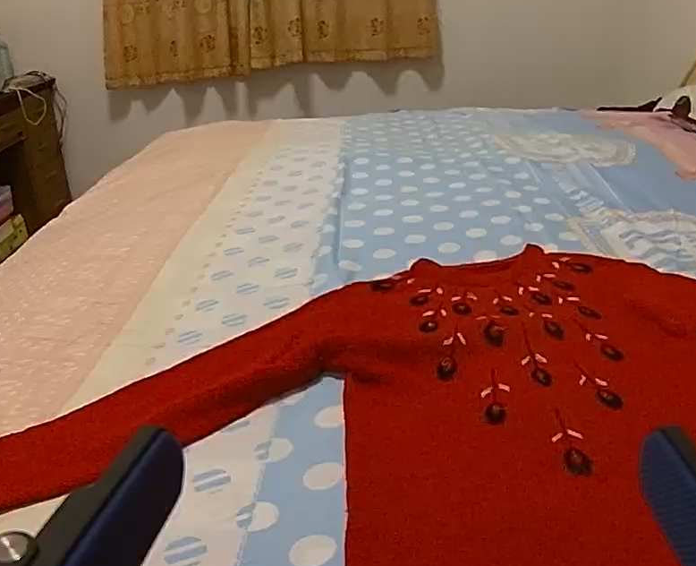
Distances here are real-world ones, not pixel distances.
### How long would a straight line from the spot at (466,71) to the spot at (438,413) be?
Approximately 2172 mm.

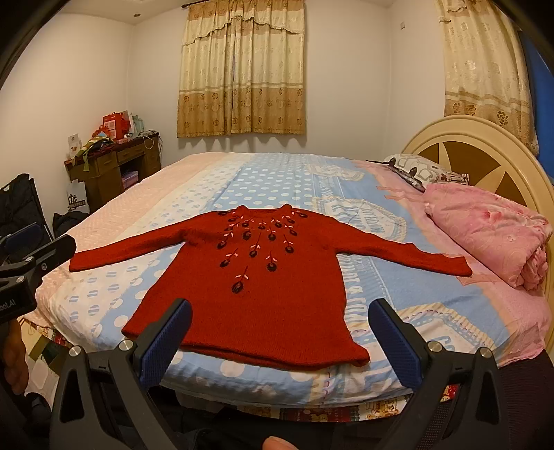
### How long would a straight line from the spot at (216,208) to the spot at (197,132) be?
Approximately 1996 mm.

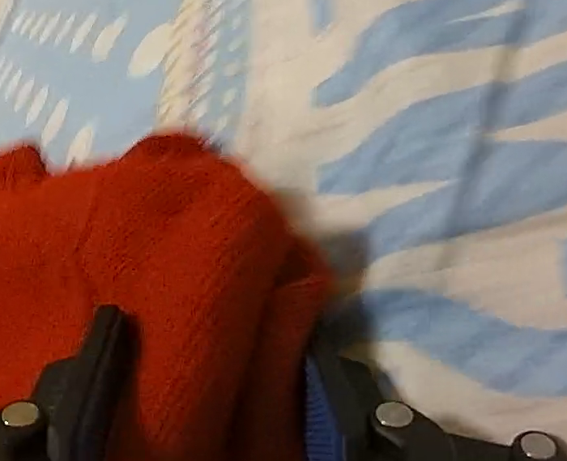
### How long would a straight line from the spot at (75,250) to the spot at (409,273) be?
Approximately 89 mm.

